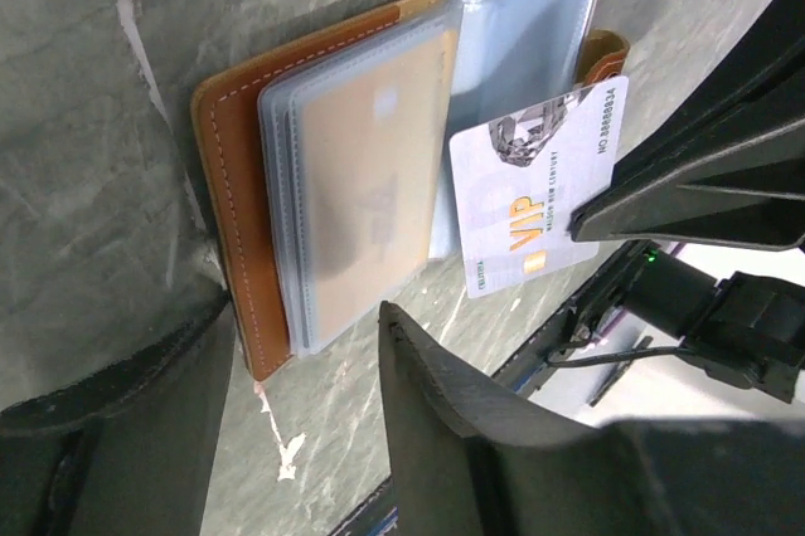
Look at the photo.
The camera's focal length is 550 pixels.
Input: How far ahead of your fingertips is the card holder at x=226, y=96, counting only the way the gripper faces? Roughly is fine.
Output: The card holder at x=226, y=96 lies ahead of the gripper tips, along the gripper axis, by 1 cm.
Input: How should I move, left or right, to get my gripper in line with the card holder at x=226, y=96?
Output: For alignment with the card holder at x=226, y=96, the direction of travel is left.
